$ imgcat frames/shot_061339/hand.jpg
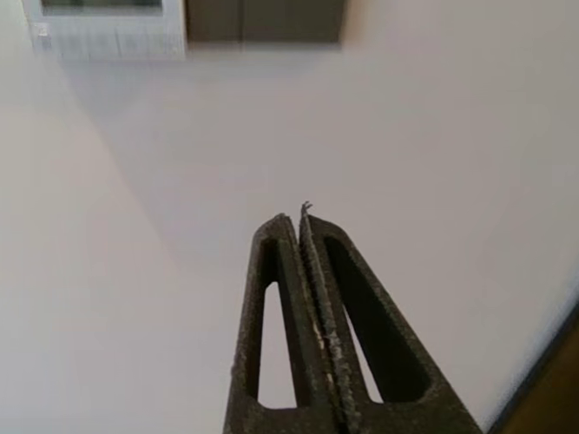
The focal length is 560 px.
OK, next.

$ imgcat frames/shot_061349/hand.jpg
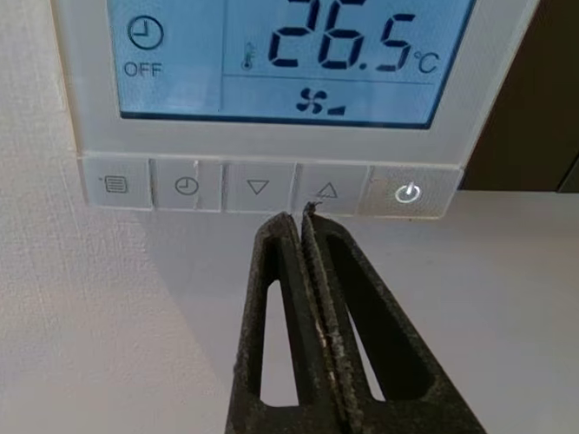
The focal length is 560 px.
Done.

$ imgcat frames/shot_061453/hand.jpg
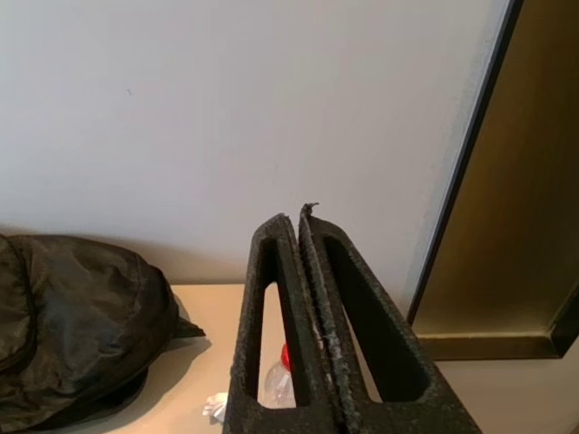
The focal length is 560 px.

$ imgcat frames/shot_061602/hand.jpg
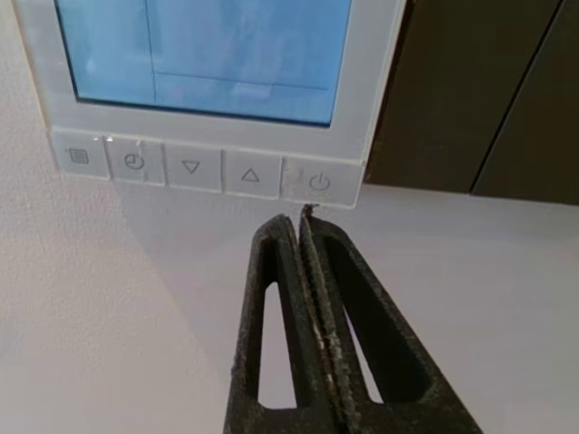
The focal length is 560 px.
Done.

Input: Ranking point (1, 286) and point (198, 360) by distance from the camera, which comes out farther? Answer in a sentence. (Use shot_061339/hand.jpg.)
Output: Point (198, 360) is deeper.
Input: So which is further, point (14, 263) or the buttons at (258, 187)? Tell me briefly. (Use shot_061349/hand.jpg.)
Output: Looks like point (14, 263).
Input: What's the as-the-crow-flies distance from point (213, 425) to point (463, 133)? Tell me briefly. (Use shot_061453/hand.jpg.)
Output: Looks like 43.4 centimetres.
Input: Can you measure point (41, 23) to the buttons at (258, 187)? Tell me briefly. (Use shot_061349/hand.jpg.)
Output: About 5.8 centimetres.
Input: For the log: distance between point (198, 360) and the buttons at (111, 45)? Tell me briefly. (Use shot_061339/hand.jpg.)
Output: Approximately 27.9 centimetres.
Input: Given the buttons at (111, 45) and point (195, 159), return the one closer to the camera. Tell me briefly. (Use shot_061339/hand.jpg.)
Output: Looks like the buttons at (111, 45).
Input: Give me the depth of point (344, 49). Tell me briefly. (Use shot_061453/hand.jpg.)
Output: 57.2 centimetres, roughly.
